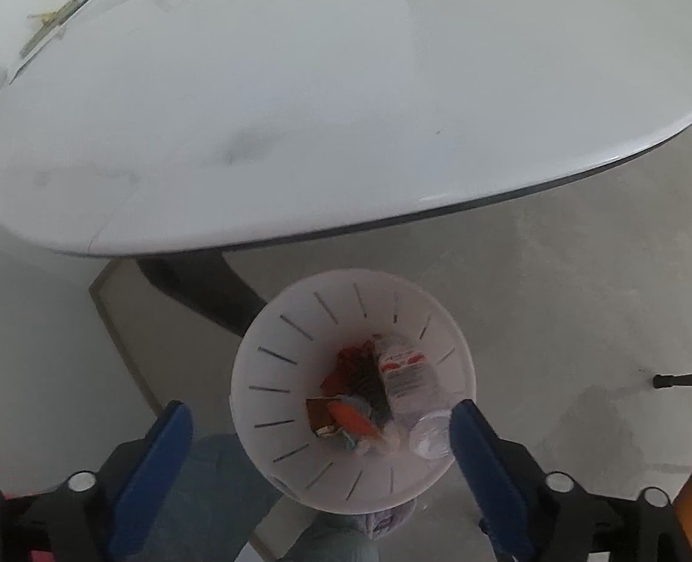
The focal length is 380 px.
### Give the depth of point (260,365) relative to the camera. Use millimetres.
around 416 mm

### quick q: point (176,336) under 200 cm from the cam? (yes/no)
yes

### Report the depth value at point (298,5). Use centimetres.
around 24.4 cm

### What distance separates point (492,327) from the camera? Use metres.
around 0.864 m

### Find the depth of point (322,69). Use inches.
around 8.2 in

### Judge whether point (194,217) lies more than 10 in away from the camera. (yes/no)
no

